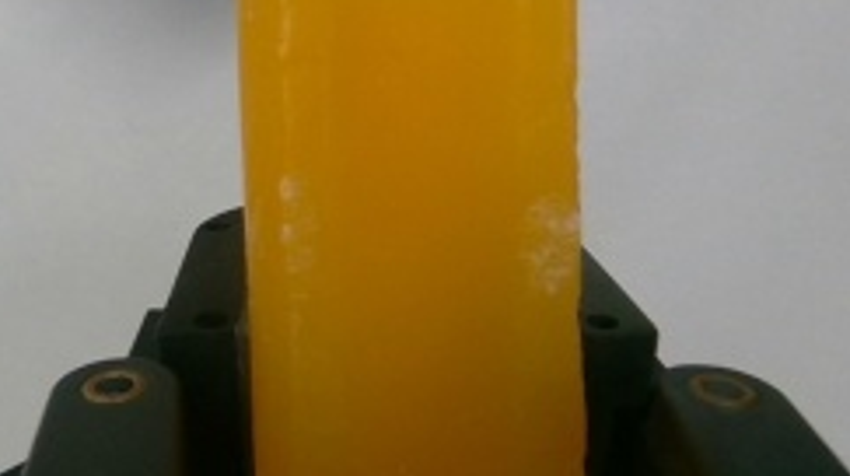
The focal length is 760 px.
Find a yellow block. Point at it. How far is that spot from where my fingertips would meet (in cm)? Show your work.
Where the fingertips would meet: at (359, 258), depth ≈ 10.8 cm
Yellow block: at (404, 15), depth ≈ 7.3 cm
Ahead = object depth - fingertip depth = 7.3 - 10.8 = -3.5 cm
Right of the fingertips ≈ 0.3 cm
Down from the fingertips ≈ -2.2 cm
Straight-line distance = √(ahead² + right² + down²) = √((-3.5)² + 0.3² + (-2.2)²) = 4.1 cm
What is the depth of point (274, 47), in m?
0.07
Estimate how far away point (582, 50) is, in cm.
20.9
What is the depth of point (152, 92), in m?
0.22
